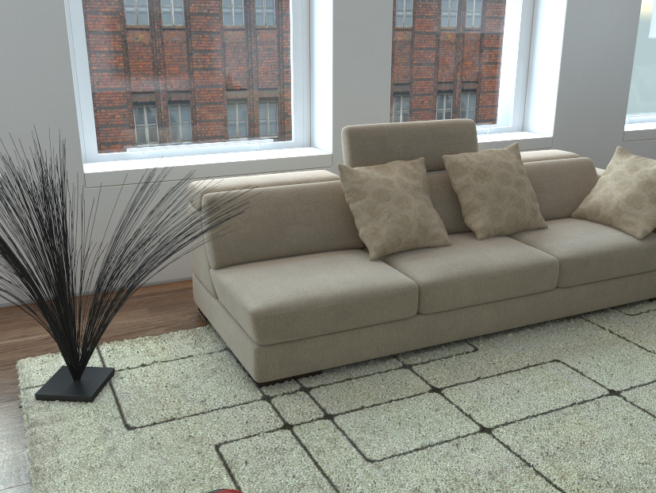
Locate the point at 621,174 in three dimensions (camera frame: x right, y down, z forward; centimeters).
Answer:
(162, -40, 386)

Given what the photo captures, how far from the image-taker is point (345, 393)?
9.27 feet

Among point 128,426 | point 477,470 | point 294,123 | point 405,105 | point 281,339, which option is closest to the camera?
point 477,470

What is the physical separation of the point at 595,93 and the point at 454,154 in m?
1.92

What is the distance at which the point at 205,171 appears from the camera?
158 inches

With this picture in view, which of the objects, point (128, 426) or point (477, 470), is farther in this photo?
point (128, 426)

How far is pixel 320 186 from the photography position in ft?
11.3

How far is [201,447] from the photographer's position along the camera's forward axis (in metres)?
2.47

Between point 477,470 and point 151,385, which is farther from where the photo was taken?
point 151,385

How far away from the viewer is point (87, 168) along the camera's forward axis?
3.86 meters

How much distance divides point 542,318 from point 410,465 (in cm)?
137

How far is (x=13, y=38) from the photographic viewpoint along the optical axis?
344 cm

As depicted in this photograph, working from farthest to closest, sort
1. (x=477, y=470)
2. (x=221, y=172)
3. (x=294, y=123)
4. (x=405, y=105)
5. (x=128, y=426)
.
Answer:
(x=405, y=105), (x=294, y=123), (x=221, y=172), (x=128, y=426), (x=477, y=470)

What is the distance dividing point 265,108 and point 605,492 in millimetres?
3035

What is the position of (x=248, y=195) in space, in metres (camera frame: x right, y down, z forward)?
(-0.37, -0.24, 3.29)

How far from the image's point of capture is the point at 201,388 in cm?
287

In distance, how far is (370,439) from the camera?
251 cm

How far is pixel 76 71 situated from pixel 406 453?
2775 millimetres

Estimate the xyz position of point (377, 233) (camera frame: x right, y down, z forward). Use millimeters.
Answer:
(235, -63, 3300)

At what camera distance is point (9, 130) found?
354cm

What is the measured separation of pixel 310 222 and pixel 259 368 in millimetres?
831

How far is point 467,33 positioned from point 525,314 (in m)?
2.35

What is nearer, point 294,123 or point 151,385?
point 151,385
